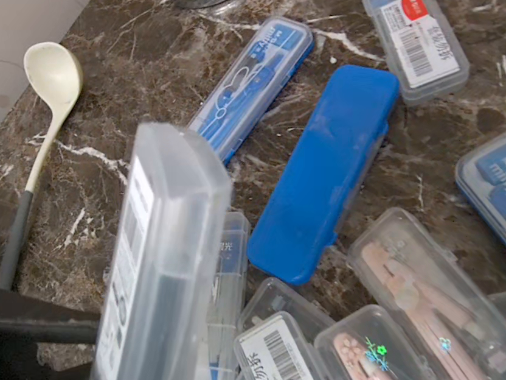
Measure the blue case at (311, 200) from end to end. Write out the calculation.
Real size ≈ 15.8 cm
Endpoints: (274, 275), (377, 70)
Apparent size = √((377 − 274)² + (275 − 70)²) = 229 px
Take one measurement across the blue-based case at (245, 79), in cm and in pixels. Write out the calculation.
Real size ≈ 4.9 cm
Endpoints: (230, 68), (273, 100)
Apparent size = √((273 − 230)² + (100 − 68)²) = 54 px
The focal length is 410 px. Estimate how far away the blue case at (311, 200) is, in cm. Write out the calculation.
Depth = focal length × real size ÷ apparent size = 410 × 15.8 ÷ 229 = 28.3 cm
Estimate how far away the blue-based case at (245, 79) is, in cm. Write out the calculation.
Depth = focal length × real size ÷ apparent size = 410 × 4.9 ÷ 54 = 37.2 cm
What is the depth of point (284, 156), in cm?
32.8
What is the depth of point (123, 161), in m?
0.404
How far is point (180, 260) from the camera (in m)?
0.094
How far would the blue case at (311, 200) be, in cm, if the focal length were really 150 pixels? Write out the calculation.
Depth = focal length × real size ÷ apparent size = 150 × 15.8 ÷ 229 = 10.3 cm
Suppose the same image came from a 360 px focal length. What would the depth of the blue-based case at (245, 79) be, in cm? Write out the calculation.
Depth = focal length × real size ÷ apparent size = 360 × 4.9 ÷ 54 = 32.7 cm
